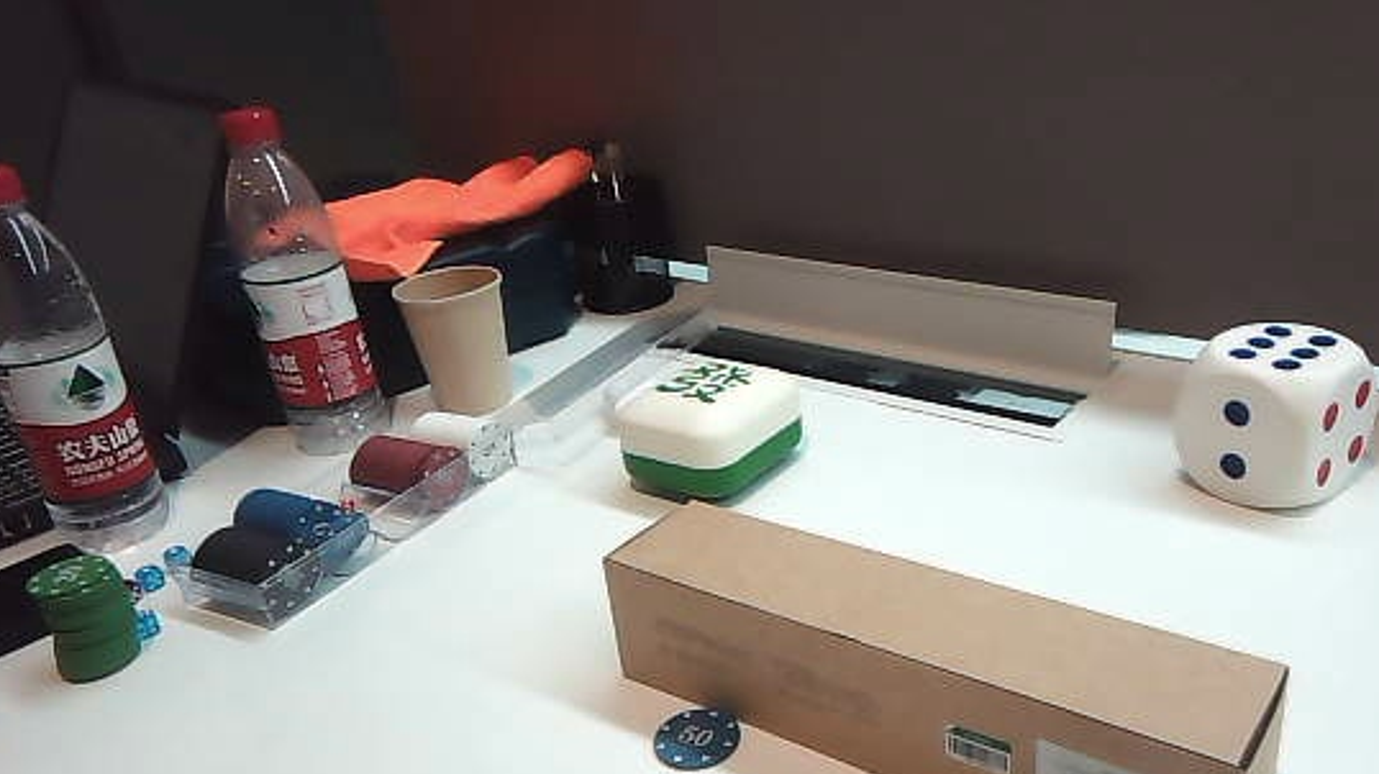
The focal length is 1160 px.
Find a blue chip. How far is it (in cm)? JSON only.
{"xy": [693, 739], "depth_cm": 51.8}
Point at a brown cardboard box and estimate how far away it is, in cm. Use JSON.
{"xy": [1116, 739], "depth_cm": 41.2}
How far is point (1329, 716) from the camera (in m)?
0.501
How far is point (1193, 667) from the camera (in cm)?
43.2
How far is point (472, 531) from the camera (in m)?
0.703
